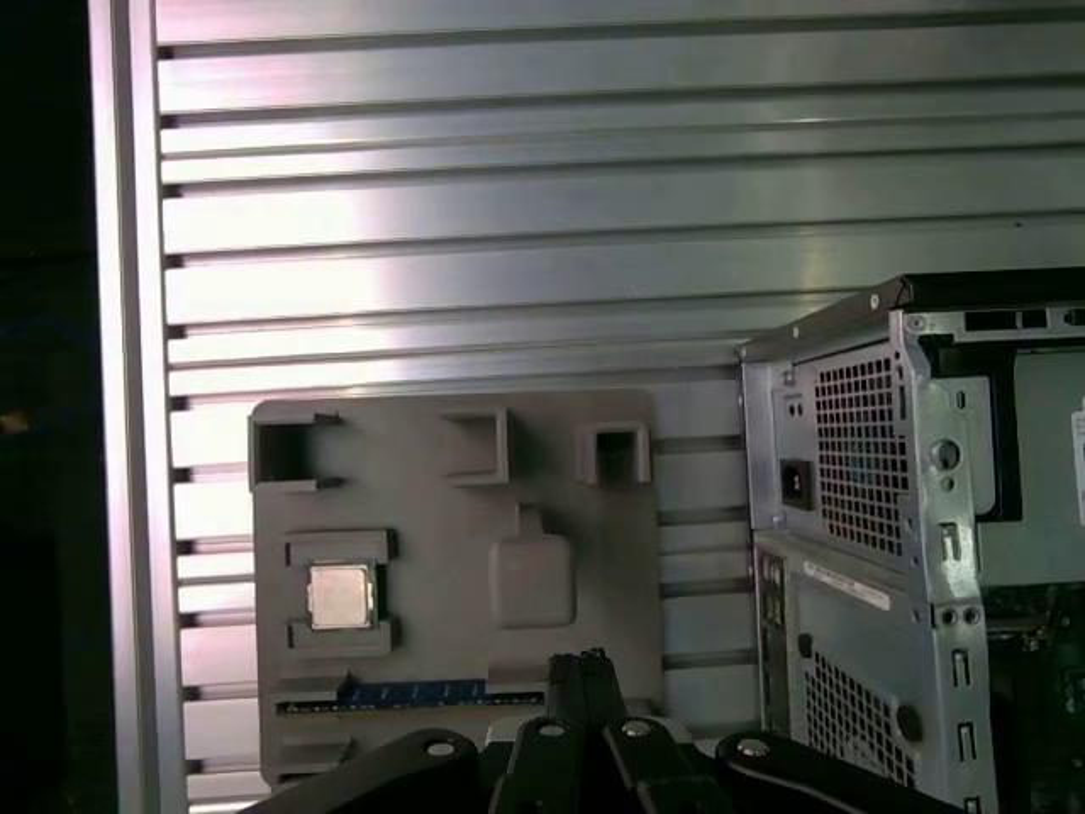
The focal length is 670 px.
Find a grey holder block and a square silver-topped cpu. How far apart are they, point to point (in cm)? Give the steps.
Grey holder block: at (533, 568), depth ≈ 22.6 cm
Square silver-topped cpu: at (341, 589), depth ≈ 34.9 cm
Gap in the image plane ≈ 10.9 cm
Depth gap = 34.9 − 22.6 = 12.3 cm
Distance = √(gap in the image plane² + depth gap²) = √(10.9² + 12.3²) = 16.4 cm
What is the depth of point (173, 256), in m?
0.375
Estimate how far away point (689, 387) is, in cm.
37.8
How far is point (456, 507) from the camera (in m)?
0.365
